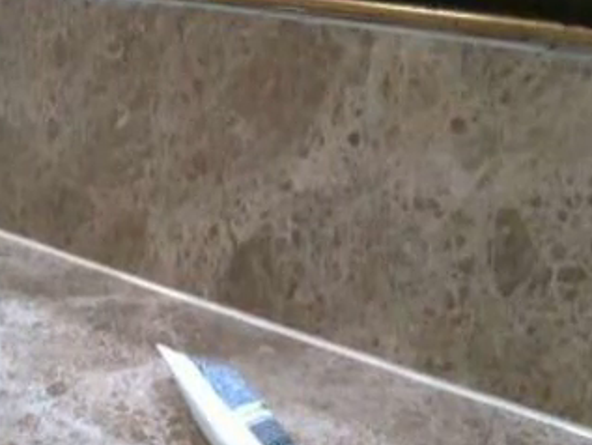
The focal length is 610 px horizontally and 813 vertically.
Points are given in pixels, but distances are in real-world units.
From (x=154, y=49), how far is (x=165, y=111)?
0.025 meters

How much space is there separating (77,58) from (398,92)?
0.597ft

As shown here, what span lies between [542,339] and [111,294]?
22.3 centimetres

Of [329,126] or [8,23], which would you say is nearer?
[329,126]

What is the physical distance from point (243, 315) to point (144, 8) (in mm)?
133

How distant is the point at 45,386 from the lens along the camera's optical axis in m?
0.269

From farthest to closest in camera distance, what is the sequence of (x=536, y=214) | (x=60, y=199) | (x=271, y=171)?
(x=60, y=199)
(x=271, y=171)
(x=536, y=214)

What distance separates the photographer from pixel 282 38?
29.6 centimetres

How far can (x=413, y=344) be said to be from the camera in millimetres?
301

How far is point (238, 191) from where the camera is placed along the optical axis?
32.1cm

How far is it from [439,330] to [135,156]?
0.178m

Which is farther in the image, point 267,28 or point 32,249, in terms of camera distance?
point 32,249

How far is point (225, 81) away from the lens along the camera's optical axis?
312 mm

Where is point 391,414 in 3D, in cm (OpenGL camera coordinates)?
(4.3, -6.6, -27.7)

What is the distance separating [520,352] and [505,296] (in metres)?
0.021

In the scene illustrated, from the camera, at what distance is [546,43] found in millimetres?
256

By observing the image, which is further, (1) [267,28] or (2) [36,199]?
(2) [36,199]

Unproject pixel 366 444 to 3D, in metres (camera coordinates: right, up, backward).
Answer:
(0.030, -0.071, -0.259)

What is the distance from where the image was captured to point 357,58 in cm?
28.5

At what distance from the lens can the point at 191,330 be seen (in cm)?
31.7

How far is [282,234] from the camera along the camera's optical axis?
31.6 cm

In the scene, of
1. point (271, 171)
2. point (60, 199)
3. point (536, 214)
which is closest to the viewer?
point (536, 214)

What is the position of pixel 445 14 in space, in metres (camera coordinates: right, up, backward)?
(0.062, 0.065, -0.269)
